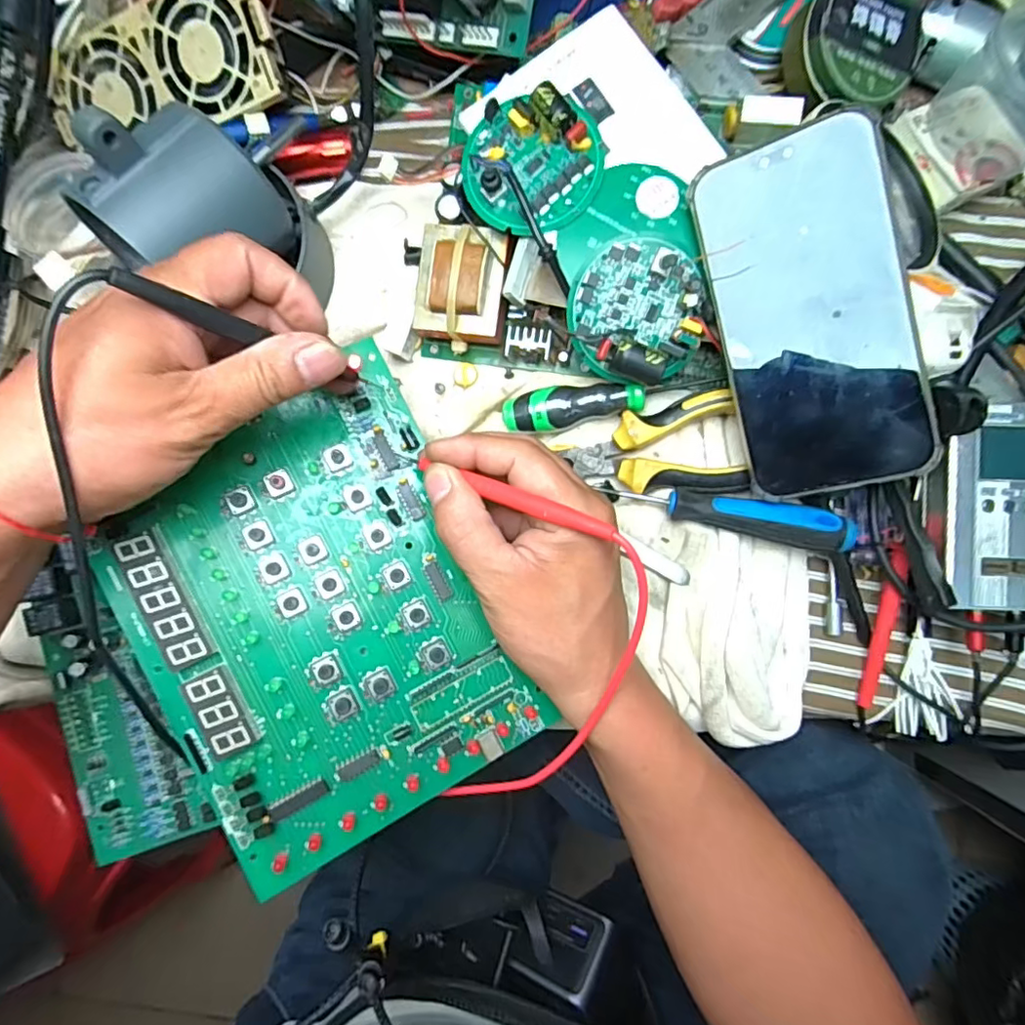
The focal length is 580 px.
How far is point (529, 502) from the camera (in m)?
0.258
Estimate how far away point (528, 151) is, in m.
0.277
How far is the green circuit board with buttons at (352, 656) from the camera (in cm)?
27.5
